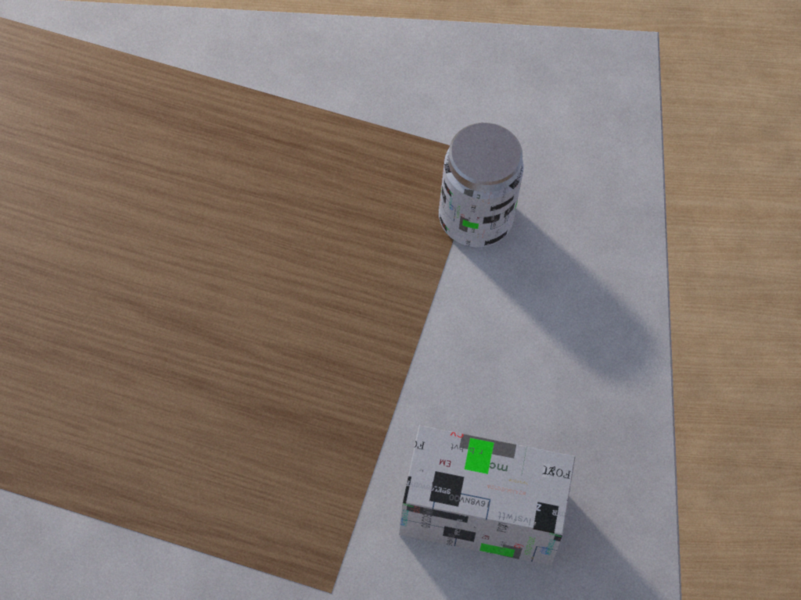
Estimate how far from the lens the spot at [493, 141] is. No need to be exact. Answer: About 5 feet
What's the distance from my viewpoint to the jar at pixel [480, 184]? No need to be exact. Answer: About 4 feet
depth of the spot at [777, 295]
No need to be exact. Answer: About 7 feet
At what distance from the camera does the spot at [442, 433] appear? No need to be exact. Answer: About 4 feet
